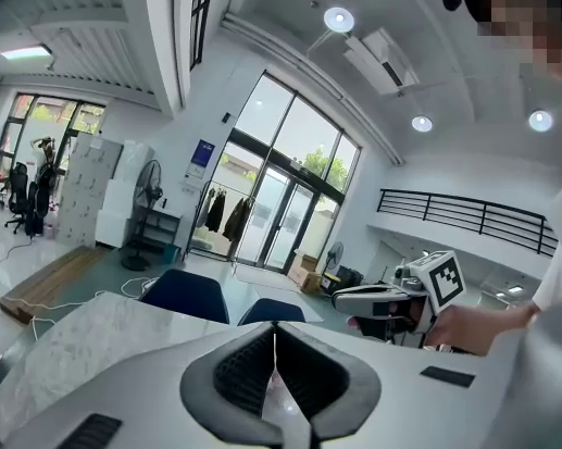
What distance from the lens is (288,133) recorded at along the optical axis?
13.480 feet

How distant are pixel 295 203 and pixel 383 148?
3924mm

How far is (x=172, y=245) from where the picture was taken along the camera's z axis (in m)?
2.522

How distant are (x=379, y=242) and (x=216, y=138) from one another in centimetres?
667.1

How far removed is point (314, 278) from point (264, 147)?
3.521 meters

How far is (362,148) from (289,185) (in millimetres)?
3228

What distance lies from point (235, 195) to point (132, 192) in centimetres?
202.8

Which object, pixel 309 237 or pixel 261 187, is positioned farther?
pixel 309 237

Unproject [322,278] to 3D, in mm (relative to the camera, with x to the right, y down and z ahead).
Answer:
(1188, 1533, 4422)

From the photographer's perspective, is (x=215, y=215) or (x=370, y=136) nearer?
(x=215, y=215)

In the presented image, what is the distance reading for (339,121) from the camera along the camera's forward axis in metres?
4.553

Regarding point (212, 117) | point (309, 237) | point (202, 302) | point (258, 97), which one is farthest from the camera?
point (309, 237)

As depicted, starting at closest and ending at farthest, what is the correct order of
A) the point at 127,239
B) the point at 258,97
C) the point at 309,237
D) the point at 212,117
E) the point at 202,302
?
the point at 202,302 < the point at 127,239 < the point at 212,117 < the point at 258,97 < the point at 309,237

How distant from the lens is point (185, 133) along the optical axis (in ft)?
9.182

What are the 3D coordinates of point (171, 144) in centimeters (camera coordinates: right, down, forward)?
(-211.4, -163.0, 271.4)

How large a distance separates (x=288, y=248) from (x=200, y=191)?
9.115ft

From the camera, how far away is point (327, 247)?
16.651ft

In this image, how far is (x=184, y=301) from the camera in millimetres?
717

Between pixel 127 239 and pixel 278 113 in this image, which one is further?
pixel 278 113

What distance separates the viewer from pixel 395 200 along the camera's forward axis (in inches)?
205.19

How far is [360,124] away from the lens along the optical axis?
4.601 metres

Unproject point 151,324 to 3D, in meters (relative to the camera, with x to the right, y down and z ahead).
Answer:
(-0.490, 0.367, 0.446)

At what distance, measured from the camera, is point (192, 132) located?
2.864 metres
